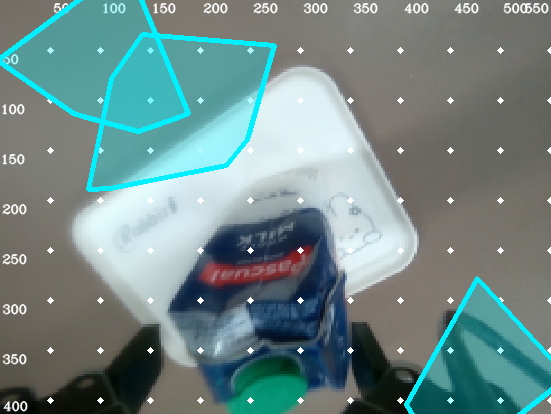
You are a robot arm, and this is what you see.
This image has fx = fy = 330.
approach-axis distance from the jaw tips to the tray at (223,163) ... 15.9 cm
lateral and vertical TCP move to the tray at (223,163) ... left by 3.8 cm; up by 8.4 cm
